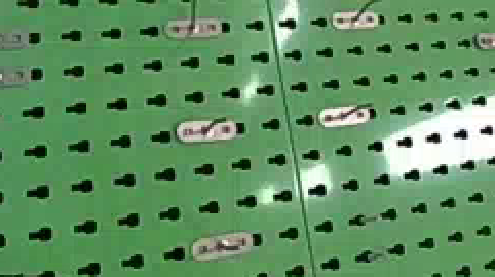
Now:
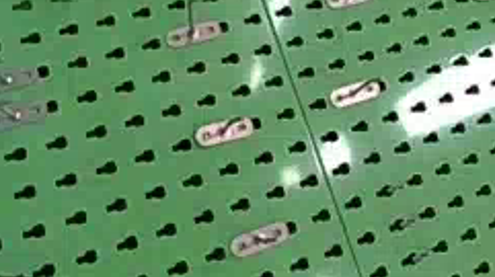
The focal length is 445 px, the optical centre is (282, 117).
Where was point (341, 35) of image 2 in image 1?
[341, 57]
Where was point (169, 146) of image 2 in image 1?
[148, 135]
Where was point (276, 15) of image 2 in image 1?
[279, 25]
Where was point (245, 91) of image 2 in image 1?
[235, 94]
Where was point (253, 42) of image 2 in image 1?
[252, 47]
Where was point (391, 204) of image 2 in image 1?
[361, 234]
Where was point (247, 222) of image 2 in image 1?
[213, 226]
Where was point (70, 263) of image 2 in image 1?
[22, 238]
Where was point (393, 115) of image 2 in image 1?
[378, 145]
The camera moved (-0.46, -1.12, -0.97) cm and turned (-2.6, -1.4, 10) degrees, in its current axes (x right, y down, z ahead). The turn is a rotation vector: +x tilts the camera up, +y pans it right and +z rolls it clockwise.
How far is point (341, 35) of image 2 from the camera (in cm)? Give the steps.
Same point in image 1: (341, 57)
Lens distortion: small
Without the rotation = (341, 57) rotated by (2.6, 1.4, -10) degrees = (339, 26)
Shift in y = 26 - 35 = -9 px, too small to triangulate
Depth ~ 62.6 cm
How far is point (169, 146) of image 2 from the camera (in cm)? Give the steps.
Same point in image 1: (148, 135)
Lens distortion: small
Without the rotation = (148, 135) rotated by (2.6, 1.4, -10) degrees = (163, 137)
Shift in y = 137 - 146 = -9 px, too small to triangulate
Depth ~ 54.9 cm
